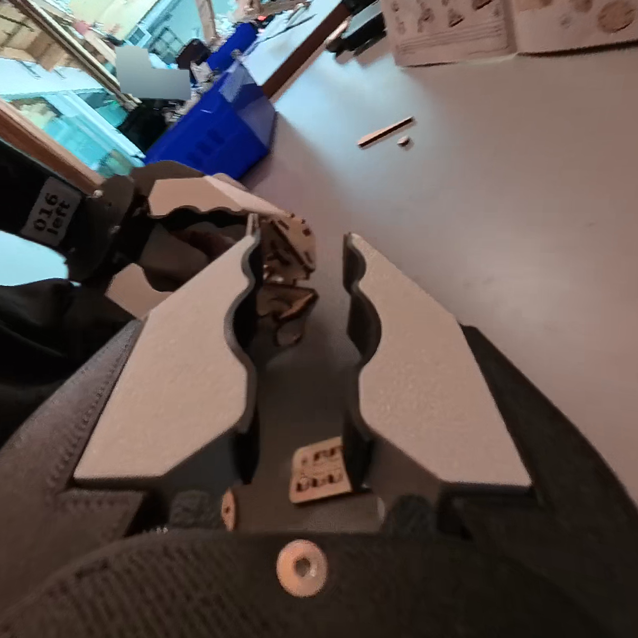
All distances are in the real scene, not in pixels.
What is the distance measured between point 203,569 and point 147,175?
252 millimetres

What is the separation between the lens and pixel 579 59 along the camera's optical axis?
240mm

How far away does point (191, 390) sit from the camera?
7.8cm

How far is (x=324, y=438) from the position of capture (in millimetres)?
211

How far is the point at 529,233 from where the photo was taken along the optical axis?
0.196 m

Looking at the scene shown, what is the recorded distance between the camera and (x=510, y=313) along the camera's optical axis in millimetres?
180

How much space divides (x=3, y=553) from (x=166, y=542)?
22 millimetres

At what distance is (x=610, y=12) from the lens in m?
0.214

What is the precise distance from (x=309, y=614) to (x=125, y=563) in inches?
0.87

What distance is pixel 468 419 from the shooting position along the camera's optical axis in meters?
0.075

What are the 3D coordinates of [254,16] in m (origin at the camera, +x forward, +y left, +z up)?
(1.158, 0.197, 0.906)

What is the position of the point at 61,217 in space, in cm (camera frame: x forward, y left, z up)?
(25.8, 16.5, 6.7)

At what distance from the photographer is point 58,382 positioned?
0.393 meters

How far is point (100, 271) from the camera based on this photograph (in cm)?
24.8

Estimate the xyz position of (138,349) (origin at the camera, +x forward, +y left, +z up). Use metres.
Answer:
(0.086, 0.037, -0.005)
